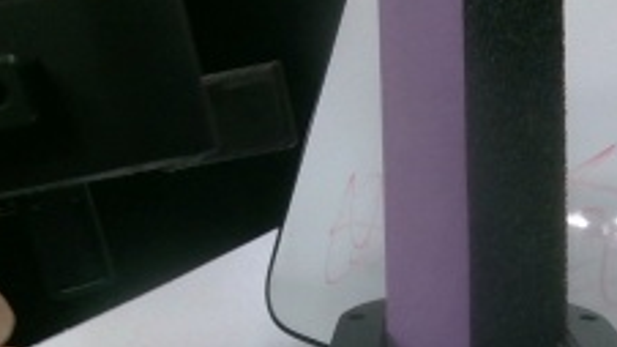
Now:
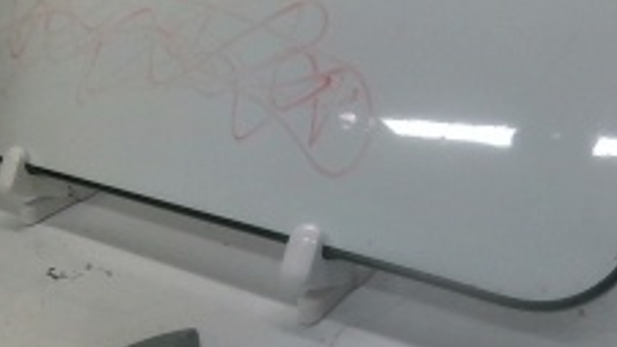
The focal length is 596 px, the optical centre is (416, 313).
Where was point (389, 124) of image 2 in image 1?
out of view
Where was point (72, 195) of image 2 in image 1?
out of view
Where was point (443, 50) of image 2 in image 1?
out of view
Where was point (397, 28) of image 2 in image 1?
out of view
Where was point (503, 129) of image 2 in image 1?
out of view
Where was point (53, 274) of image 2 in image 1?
out of view
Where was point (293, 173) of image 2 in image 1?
out of view
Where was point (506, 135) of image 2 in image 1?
out of view
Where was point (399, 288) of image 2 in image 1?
out of view
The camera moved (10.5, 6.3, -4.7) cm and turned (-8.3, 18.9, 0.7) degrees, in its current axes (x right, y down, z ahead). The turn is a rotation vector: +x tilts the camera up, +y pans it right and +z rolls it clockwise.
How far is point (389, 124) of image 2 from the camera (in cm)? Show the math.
Match in image 1: out of view, so can't triangulate
Depth by eye ≈ 19.9 cm
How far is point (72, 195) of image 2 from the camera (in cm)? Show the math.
Match in image 1: out of view, so can't triangulate
Depth by eye ≈ 29.3 cm
